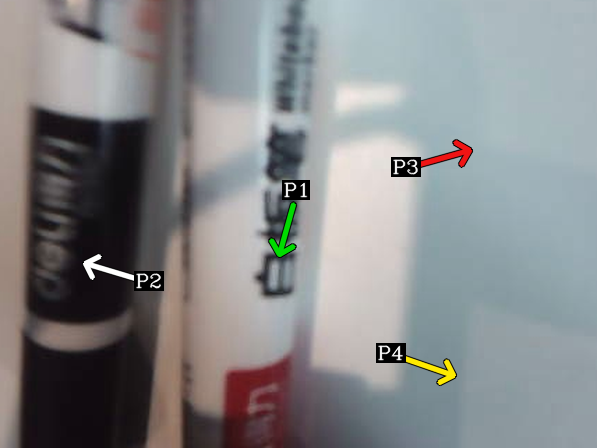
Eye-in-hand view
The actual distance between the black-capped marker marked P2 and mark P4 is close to 5.1 cm.
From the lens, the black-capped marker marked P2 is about 8.0 cm away.
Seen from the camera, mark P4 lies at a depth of 8.7 cm.
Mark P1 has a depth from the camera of 7.6 cm.
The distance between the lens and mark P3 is 7.8 cm.
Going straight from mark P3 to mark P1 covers 2.7 cm.
